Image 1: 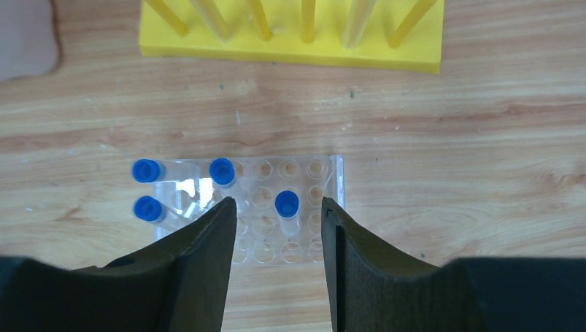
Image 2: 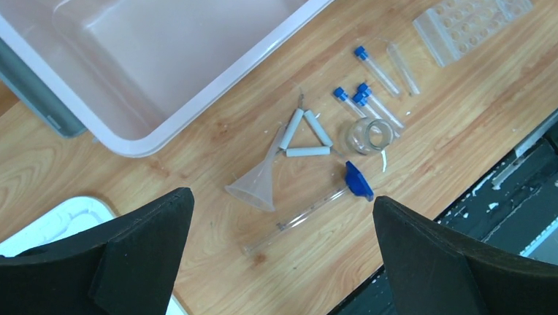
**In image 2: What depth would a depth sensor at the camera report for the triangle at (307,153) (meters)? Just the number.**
0.396

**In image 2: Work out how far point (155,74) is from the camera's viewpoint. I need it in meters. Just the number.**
0.382

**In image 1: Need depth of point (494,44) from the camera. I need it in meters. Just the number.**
0.240

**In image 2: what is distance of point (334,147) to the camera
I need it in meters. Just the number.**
0.412

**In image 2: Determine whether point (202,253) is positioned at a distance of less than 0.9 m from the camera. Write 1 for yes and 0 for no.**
1

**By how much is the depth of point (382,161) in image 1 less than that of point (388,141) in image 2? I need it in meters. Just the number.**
0.092

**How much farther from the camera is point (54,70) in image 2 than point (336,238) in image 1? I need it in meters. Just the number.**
0.138

